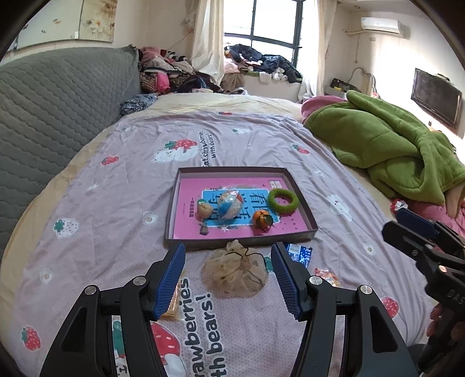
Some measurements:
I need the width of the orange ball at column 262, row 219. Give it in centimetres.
Somewhere near 4.4 centimetres.
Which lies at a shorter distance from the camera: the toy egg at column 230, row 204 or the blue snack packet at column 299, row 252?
Looks like the blue snack packet.
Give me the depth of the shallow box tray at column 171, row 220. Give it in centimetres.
34.7 centimetres or so.
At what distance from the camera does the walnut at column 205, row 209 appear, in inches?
Maybe 14.2 inches.
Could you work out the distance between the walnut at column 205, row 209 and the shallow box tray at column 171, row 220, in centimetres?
Just about 7.2 centimetres.
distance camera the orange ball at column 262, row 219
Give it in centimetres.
That's 34.3 centimetres.
